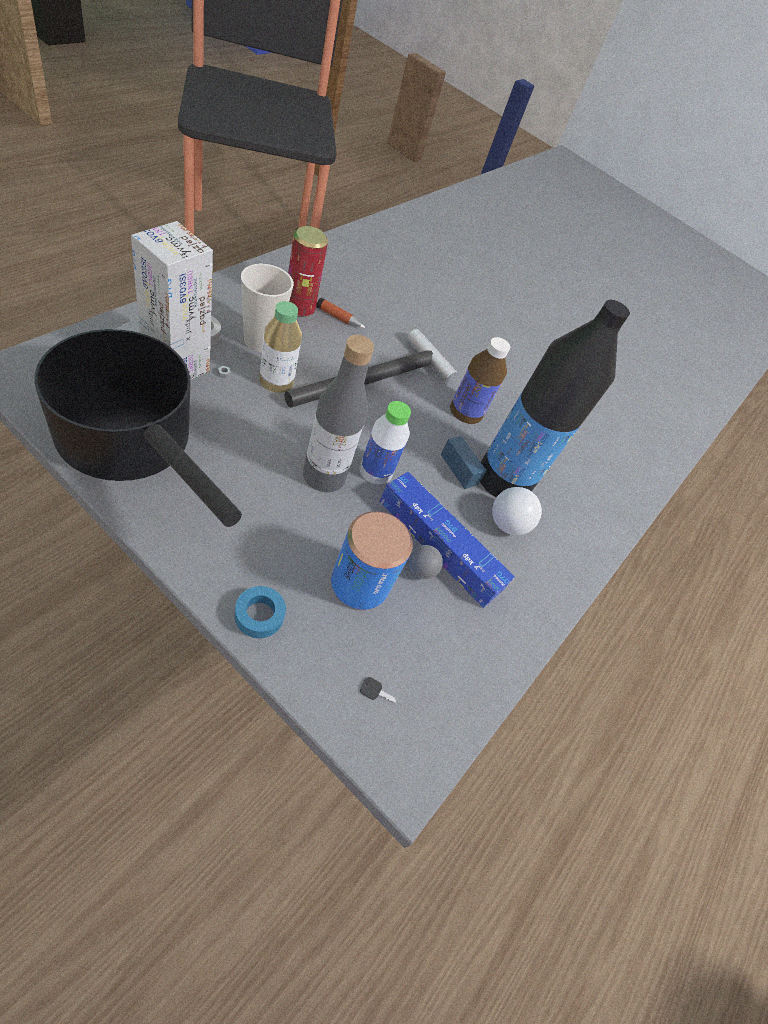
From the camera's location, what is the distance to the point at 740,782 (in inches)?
57.32

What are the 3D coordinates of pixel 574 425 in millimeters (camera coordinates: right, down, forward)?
(241, -109, 770)

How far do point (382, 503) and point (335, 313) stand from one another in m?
0.384

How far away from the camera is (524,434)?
0.796 meters

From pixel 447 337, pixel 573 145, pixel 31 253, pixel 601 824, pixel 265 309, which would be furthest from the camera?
pixel 31 253

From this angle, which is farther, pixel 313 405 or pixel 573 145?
pixel 573 145

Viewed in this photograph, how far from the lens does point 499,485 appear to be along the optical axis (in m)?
0.875

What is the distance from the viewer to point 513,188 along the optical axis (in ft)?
4.879

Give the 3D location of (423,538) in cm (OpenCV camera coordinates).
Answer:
(5.2, 3.5, 80.2)

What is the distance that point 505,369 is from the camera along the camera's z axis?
90.1cm

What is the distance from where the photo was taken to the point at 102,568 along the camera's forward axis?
1366 mm

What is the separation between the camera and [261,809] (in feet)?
3.844

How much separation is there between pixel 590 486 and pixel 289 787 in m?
0.816

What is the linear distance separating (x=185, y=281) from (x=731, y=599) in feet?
5.646

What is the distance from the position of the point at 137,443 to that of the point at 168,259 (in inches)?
8.53

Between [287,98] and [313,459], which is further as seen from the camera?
[287,98]

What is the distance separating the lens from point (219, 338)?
93.4 cm
